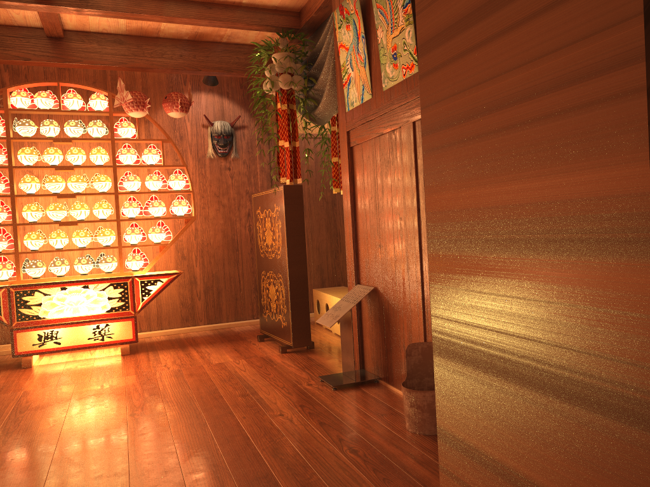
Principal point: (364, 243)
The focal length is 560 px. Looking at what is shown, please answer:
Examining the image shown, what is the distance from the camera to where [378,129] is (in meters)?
3.07

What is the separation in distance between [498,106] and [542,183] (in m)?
0.06

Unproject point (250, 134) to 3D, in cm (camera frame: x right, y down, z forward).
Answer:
(-115, -110, 565)

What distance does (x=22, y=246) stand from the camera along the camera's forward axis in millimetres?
4867

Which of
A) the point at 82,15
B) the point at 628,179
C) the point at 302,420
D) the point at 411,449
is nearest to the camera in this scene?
the point at 628,179

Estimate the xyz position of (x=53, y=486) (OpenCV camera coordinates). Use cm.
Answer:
(-117, 92, 211)

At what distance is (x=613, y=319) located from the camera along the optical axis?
25 centimetres

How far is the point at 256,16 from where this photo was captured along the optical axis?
4.04m

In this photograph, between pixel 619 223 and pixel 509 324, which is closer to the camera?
pixel 619 223

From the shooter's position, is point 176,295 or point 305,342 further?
point 176,295

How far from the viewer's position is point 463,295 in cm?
35

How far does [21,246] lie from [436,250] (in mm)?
5403

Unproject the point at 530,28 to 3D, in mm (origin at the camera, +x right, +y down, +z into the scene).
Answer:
(84, -109, 283)

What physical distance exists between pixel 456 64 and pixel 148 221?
17.6ft

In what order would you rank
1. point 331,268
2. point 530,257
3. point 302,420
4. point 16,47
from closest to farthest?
point 530,257 < point 302,420 < point 16,47 < point 331,268

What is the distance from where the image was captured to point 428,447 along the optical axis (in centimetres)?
229

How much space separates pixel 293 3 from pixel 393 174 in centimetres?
182

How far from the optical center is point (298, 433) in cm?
253

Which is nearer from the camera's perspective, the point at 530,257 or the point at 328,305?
the point at 530,257

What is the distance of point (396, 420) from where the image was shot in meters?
2.62

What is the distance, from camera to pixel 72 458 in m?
2.38

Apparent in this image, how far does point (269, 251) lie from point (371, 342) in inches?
57.7

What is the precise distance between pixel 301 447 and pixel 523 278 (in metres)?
2.25
